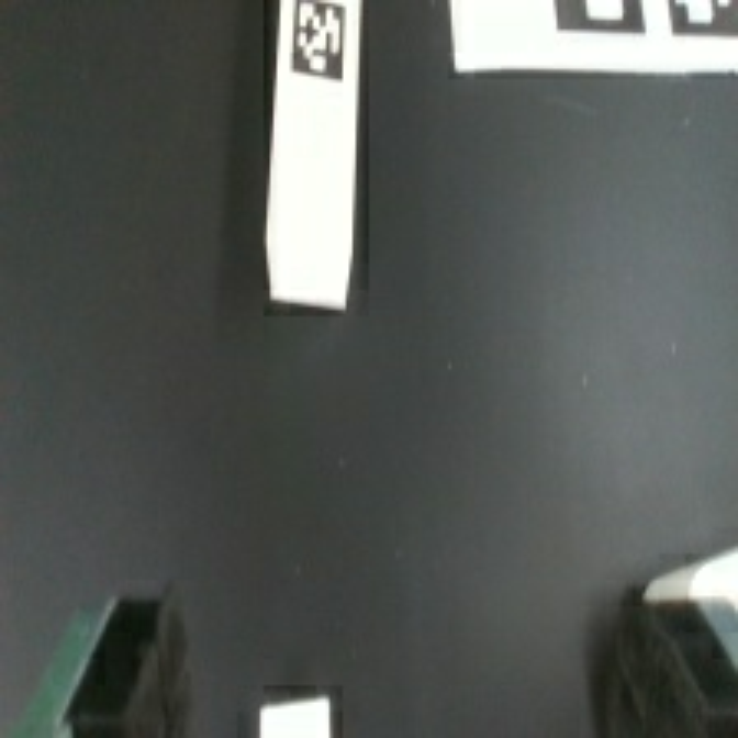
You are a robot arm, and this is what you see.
the point at (24,321) to the leg at (314,149) dist: 117 mm
the point at (265,597) or the point at (512,245) in front: the point at (265,597)
the point at (383,103) distance from viewpoint: 234 mm
the leg at (314,149) distance from lens: 195 mm
depth to the point at (627,410): 221 mm
